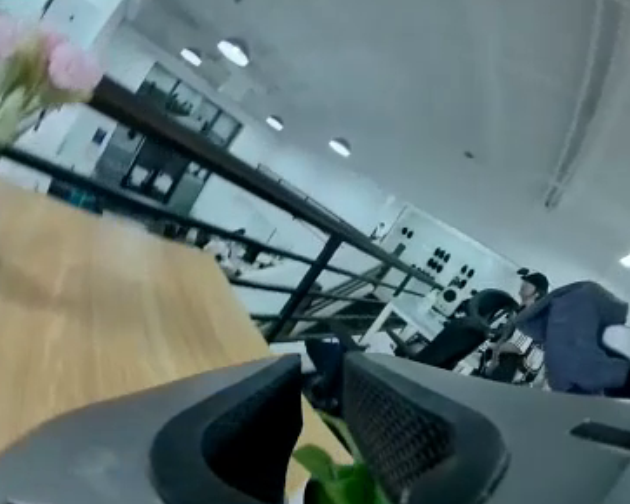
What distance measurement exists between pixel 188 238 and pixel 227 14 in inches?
229.35

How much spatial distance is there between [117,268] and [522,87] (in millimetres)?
3842

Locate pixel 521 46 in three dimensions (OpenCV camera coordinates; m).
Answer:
(2.096, -2.026, 1.758)

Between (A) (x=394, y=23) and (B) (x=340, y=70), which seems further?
(B) (x=340, y=70)

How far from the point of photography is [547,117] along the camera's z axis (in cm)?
233.5

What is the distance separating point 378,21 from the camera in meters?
2.677

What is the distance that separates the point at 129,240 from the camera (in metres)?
0.502

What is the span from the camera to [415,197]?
536.7 cm

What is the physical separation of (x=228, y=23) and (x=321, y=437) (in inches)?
260.50

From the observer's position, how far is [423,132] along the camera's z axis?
16.161 feet

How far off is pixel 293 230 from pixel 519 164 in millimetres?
5610

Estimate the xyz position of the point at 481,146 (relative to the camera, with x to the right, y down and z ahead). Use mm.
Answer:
(2950, -1815, 3960)

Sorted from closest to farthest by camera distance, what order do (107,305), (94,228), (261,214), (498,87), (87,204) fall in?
(107,305), (94,228), (498,87), (87,204), (261,214)

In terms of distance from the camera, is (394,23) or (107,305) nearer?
(107,305)

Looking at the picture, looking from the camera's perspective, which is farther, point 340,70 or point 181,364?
point 340,70

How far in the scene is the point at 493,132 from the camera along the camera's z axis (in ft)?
11.139

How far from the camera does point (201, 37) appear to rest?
468.8cm

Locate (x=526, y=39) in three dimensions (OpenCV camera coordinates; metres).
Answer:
(2.074, -2.019, 1.641)

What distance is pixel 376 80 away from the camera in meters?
4.062

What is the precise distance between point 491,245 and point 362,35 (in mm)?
4316

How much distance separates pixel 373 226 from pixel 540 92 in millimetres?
4402

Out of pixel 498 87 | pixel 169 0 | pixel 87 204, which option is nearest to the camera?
pixel 498 87

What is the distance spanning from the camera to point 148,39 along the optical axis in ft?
14.373
